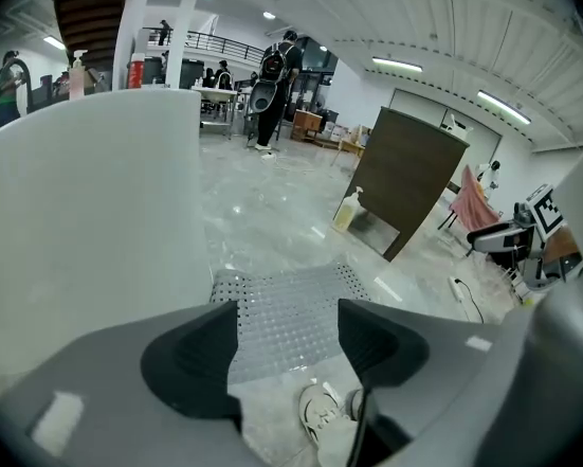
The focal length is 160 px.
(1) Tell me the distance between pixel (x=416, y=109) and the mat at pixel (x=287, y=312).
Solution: Around 232.1 inches.
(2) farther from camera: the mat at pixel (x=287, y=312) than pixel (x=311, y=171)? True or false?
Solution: False.
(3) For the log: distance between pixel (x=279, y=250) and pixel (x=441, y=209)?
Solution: Around 152.9 inches.
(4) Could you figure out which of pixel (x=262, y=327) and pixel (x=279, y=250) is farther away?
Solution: Pixel (x=279, y=250).
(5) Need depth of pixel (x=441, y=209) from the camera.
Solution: Around 106.0 inches.
